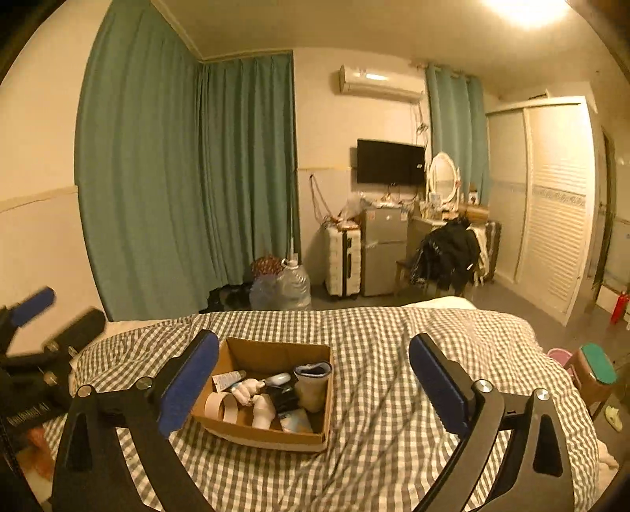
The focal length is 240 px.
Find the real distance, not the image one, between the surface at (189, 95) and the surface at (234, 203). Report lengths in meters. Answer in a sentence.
The segment joining the surface at (189, 95) and the surface at (234, 203) has a length of 1.20 metres.
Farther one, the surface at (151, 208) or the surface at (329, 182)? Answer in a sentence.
Given the surface at (151, 208) and the surface at (329, 182), the farther one from the lens is the surface at (329, 182).
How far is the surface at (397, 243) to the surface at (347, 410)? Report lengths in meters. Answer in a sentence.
A straight line from the surface at (397, 243) to the surface at (347, 410) would be 1.86 metres long.
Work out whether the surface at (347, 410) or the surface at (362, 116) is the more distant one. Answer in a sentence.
Of the pair the surface at (347, 410) and the surface at (362, 116), the one farther out is the surface at (362, 116).
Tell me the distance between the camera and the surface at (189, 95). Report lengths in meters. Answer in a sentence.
The surface at (189, 95) appears at a camera distance of 1.59 metres.
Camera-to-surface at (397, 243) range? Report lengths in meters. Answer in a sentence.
The estimated depth of the surface at (397, 243) from the camera is 2.08 metres.
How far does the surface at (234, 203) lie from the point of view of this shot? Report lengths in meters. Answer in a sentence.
From the look of it, the surface at (234, 203) is 2.27 metres from the camera.
